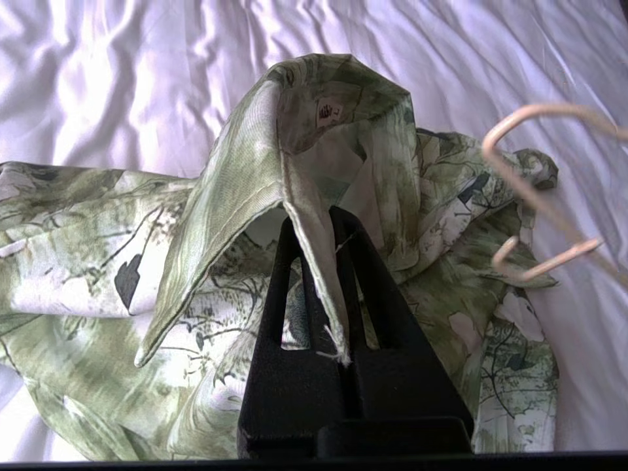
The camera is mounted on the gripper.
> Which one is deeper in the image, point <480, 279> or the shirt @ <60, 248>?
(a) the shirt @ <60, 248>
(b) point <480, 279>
b
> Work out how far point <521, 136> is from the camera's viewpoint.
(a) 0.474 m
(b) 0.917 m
a
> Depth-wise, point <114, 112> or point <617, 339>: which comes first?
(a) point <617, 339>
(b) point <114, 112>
b
